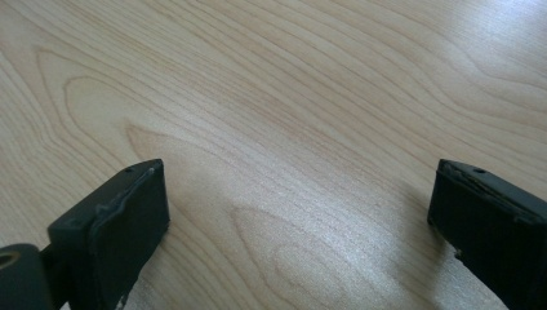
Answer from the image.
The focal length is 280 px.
**From the spot at [352, 103], how far is the spot at [231, 220] in cm? Answer in JSON.**
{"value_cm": 6.9}

**Can you tell how far the spot at [163, 266] is from the camera in cm? Answer in JSON.**
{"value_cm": 9.0}

**What is the depth value of the spot at [231, 220] in cm? Answer in JSON.**
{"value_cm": 9.7}

**need distance the spot at [231, 137] to the spot at [163, 266]
I need it in cm. Answer in JSON.**
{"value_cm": 5.2}

**Estimate the camera's range to the spot at [13, 191]. I need it in cm. Answer in JSON.**
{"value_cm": 10.2}

